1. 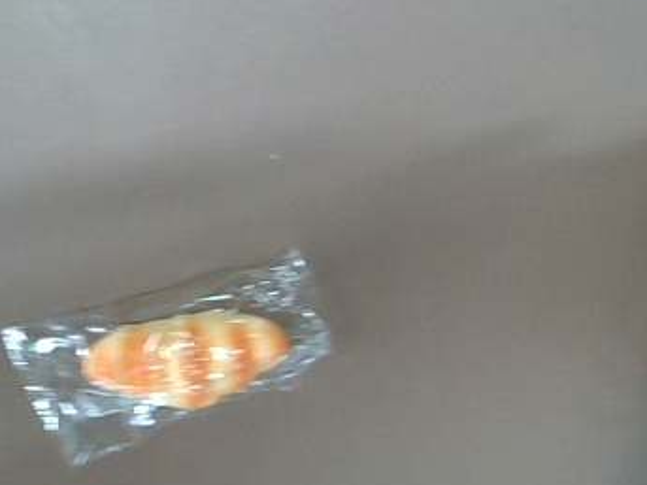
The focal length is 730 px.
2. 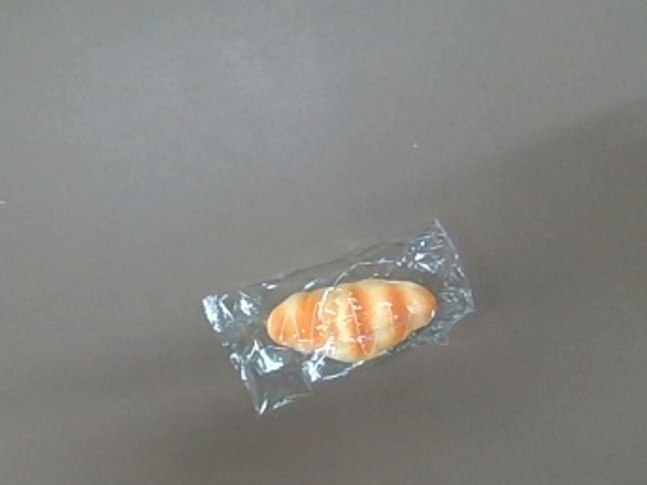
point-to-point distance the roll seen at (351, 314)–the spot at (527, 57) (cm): 24.3
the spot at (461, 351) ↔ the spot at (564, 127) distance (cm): 19.7
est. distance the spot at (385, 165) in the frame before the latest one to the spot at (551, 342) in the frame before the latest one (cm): 19.8
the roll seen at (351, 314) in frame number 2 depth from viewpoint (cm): 58.2
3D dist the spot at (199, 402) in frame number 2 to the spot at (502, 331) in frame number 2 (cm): 25.9
